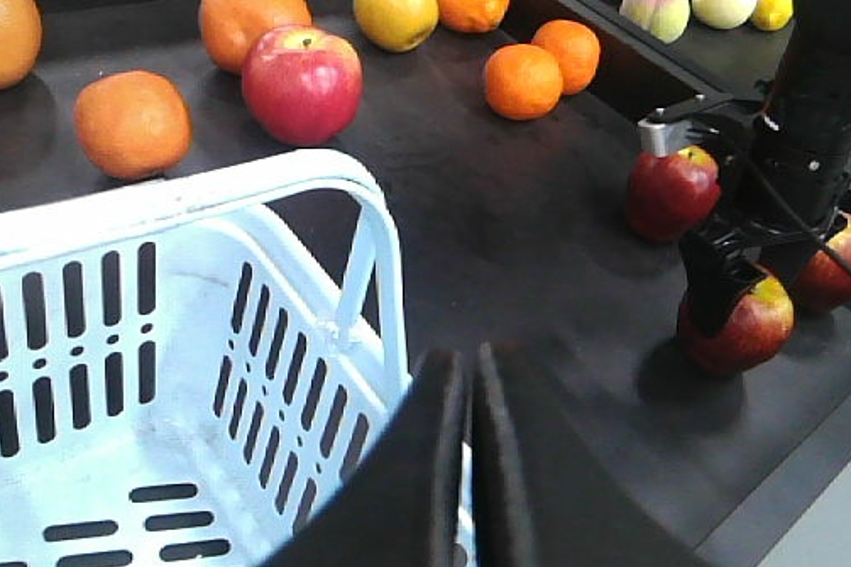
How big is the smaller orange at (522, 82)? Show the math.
Real size ≈ 7.3 cm
Opposite edges: (484, 82), (562, 82)
Size in the image = 562 − 484 = 78 px
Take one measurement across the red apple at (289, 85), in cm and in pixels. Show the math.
Real size ≈ 9.1 cm
Opposite edges: (242, 85), (361, 85)
Size in the image = 361 − 242 = 119 px
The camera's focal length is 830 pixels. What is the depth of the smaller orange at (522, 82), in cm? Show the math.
Depth = focal length × real size ÷ size in the image = 830 × 7.3 ÷ 78 = 77.7 cm
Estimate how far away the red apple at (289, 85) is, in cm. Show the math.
Depth = focal length × real size ÷ size in the image = 830 × 9.1 ÷ 119 = 63.5 cm
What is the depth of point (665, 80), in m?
0.821
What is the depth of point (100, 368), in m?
0.411
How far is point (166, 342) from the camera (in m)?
0.425
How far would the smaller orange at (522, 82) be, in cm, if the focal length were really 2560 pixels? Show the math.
Depth = focal length × real size ÷ size in the image = 2560 × 7.3 ÷ 78 = 239.6 cm
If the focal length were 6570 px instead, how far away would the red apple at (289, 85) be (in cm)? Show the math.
Depth = focal length × real size ÷ size in the image = 6570 × 9.1 ÷ 119 = 502.4 cm
